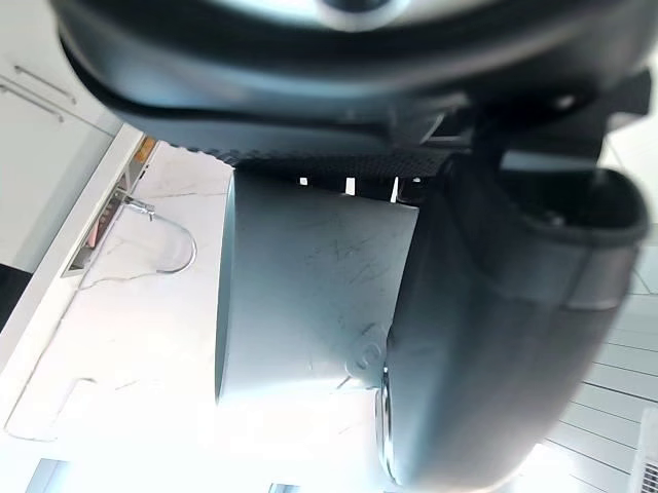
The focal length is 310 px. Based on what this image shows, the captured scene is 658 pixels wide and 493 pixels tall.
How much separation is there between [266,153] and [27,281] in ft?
3.118

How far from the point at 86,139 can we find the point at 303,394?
0.958m

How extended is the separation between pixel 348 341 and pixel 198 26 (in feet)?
0.242

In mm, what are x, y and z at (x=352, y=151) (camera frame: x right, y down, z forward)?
(2, -23, 63)

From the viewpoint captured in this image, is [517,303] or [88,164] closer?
[517,303]

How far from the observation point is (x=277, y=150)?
2.61 inches

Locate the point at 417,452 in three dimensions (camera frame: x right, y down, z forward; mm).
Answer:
(17, 43, 69)

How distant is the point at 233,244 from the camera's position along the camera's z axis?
8.5 centimetres

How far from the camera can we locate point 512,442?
62mm

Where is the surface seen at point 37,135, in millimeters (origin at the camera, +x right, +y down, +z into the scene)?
(-713, -296, 714)

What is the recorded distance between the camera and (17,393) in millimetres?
1085

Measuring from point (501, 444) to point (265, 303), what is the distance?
0.202 ft

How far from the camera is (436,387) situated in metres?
0.060

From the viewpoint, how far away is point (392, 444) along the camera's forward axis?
0.076 metres

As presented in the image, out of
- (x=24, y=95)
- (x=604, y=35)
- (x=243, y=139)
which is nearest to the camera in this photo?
(x=604, y=35)

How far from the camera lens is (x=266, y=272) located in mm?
83

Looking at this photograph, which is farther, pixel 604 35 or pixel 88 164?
pixel 88 164

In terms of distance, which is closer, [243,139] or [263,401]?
[243,139]

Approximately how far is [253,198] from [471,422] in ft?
0.246

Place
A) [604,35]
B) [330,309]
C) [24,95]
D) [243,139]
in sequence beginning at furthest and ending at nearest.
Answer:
[24,95] → [330,309] → [243,139] → [604,35]

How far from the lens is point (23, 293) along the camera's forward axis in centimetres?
69.3

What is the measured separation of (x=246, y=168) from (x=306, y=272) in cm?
3.4

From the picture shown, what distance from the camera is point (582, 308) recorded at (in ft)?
0.148
